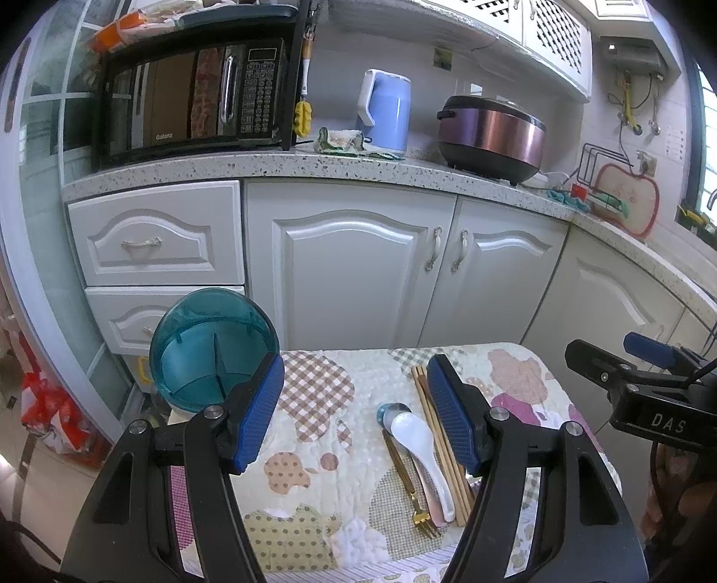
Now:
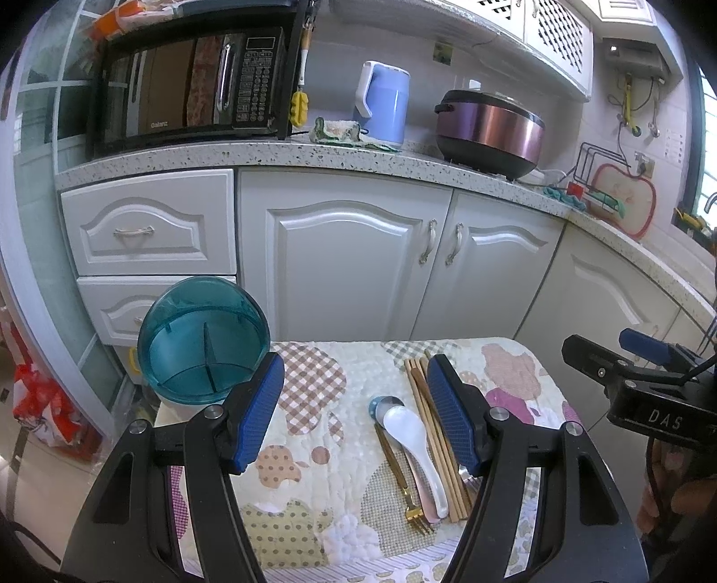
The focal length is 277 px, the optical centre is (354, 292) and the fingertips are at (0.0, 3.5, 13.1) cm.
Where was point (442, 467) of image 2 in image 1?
[449, 472]
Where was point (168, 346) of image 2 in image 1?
[179, 357]
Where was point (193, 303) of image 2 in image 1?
[203, 314]
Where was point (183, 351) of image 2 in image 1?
[194, 361]
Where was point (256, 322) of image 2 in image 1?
[265, 332]
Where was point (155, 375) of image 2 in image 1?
[166, 384]
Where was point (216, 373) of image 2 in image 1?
[226, 382]
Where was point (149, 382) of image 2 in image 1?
[160, 391]
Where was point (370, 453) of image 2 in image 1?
[378, 459]
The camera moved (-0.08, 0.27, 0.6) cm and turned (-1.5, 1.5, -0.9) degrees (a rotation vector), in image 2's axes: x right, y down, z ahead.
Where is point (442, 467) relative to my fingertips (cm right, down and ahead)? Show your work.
In image 1: (449, 472)
Lens distortion: too large to triangulate
Depth by eye ≈ 24.4 cm
Right of the camera ≈ 9.5 cm
Down from the camera ≈ 18.9 cm
Offset = (right, down, depth) − fingertips = (9.5, 18.9, 24.4) − (0.0, 3.5, 13.1) = (9.5, 15.4, 11.3) cm
Would closing now pinch that exact spot? no
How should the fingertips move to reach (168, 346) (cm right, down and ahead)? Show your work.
In image 1: (179, 357)
Lens distortion: too large to triangulate
Depth by eye ≈ 21.4 cm
Right of the camera ≈ -17.5 cm
Down from the camera ≈ 5.1 cm
Offset = (right, down, depth) − fingertips = (-17.5, 5.1, 21.4) − (0.0, 3.5, 13.1) = (-17.5, 1.6, 8.3) cm
Would closing now pinch that exact spot? no
